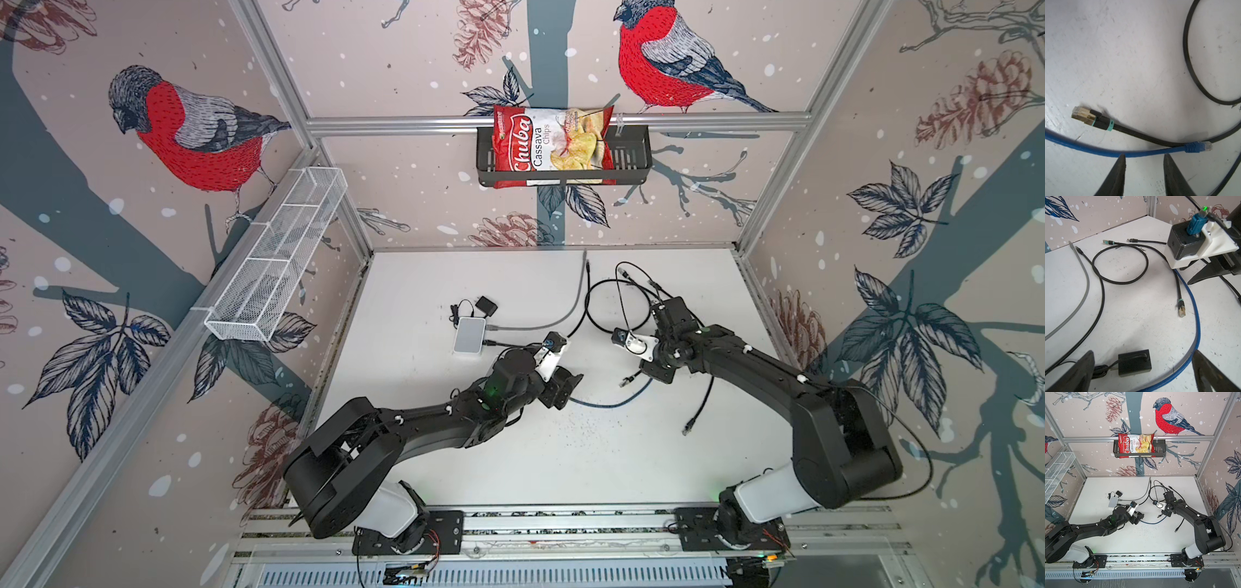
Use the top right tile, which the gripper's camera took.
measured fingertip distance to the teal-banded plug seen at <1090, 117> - 68 millimetres
